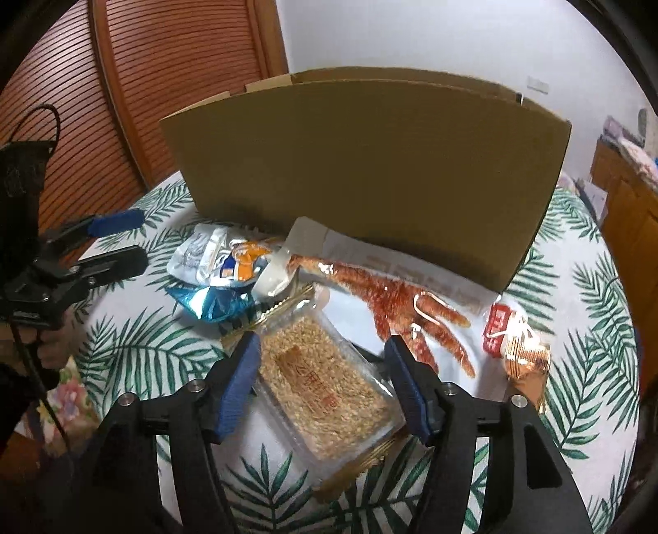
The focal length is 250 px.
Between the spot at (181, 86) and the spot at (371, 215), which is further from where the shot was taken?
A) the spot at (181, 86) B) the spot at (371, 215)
A
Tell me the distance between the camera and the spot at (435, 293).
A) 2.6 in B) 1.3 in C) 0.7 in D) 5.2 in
D
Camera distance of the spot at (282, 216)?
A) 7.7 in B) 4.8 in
A
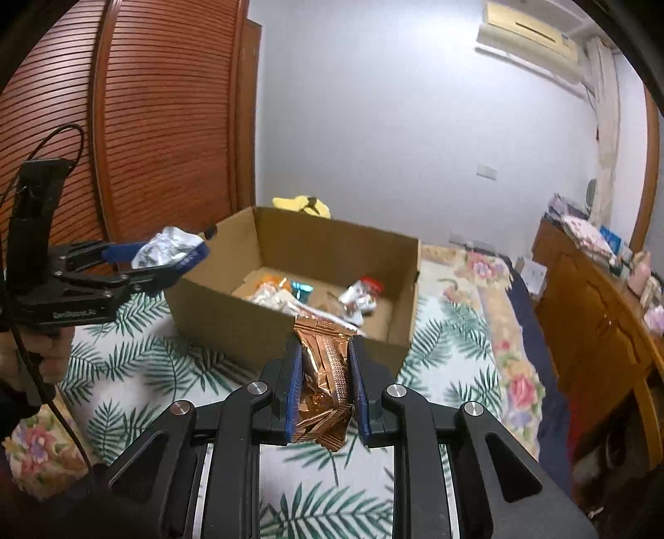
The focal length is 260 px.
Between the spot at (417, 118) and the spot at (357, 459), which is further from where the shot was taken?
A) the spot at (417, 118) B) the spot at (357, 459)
A
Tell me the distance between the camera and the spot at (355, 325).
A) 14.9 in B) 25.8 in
A
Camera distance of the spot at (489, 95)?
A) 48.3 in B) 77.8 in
A
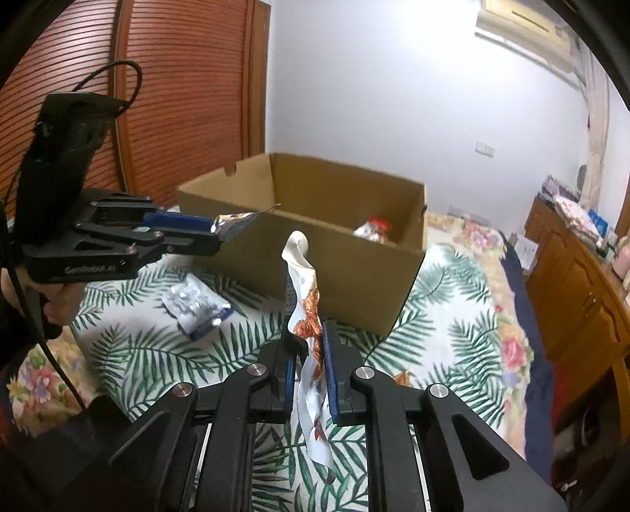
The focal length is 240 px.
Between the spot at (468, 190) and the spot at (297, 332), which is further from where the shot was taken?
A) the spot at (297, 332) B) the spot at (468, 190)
B
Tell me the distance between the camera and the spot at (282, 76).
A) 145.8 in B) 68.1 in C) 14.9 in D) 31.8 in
B
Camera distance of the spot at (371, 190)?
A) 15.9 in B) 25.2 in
A
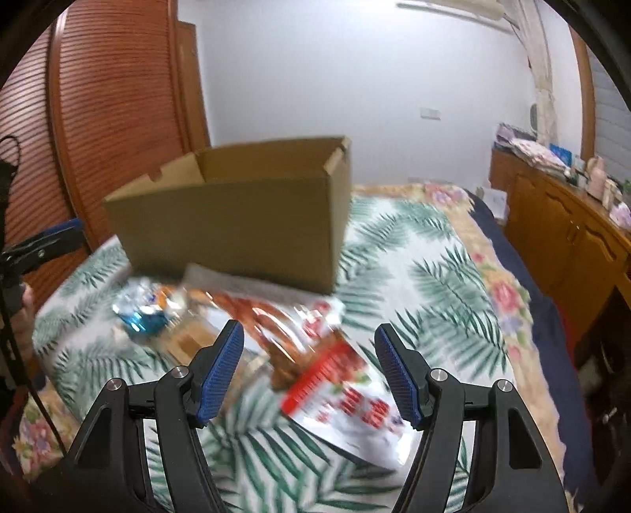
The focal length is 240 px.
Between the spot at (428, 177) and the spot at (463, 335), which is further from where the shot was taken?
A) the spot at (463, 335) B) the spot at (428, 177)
B
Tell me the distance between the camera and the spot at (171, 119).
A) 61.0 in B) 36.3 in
B
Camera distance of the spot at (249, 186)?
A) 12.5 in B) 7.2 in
B
